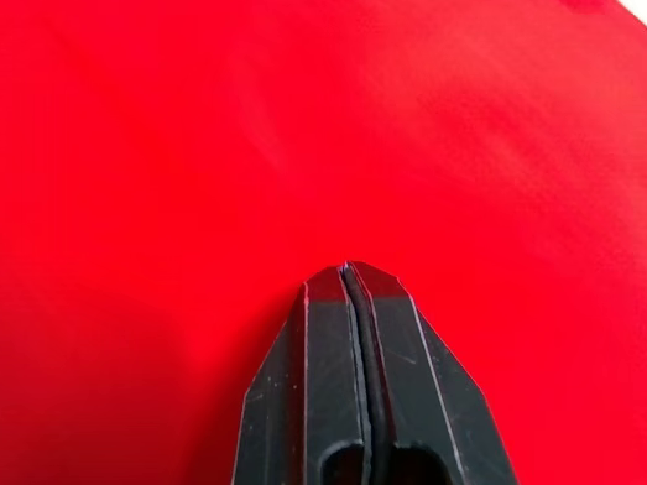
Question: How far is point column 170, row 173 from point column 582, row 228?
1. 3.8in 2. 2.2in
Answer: 1

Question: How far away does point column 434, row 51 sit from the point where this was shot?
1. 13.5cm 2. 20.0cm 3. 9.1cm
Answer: 1

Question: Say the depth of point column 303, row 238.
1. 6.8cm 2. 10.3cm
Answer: 2

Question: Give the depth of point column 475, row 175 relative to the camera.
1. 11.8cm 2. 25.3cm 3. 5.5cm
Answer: 1

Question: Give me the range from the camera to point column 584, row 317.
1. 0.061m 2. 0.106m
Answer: 2

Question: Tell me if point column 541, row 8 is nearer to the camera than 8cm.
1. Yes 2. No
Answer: 2

